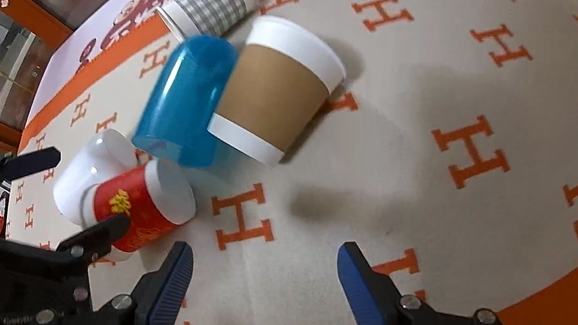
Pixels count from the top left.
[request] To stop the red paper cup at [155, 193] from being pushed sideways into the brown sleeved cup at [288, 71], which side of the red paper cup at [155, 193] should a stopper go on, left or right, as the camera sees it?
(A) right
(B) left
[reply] (A)
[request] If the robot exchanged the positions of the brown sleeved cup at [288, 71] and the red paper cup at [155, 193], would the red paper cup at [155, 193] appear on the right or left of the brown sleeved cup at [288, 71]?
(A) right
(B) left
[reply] (A)
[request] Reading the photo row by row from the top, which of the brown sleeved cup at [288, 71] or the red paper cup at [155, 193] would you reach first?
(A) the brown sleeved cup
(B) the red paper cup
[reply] (A)
